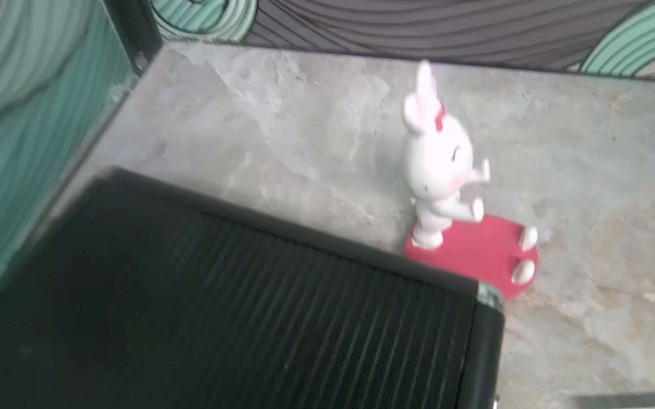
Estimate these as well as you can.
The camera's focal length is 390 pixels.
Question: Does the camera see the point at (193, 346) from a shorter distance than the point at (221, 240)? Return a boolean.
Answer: True

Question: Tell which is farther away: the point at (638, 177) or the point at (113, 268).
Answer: The point at (638, 177), I'd say.

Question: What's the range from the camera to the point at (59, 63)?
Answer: Its depth is about 356 millimeters.

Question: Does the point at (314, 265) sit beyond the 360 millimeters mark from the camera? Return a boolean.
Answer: False

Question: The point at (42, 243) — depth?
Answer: I'd say 180 millimeters.

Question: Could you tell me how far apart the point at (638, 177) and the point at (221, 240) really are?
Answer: Somewhere around 294 millimeters.

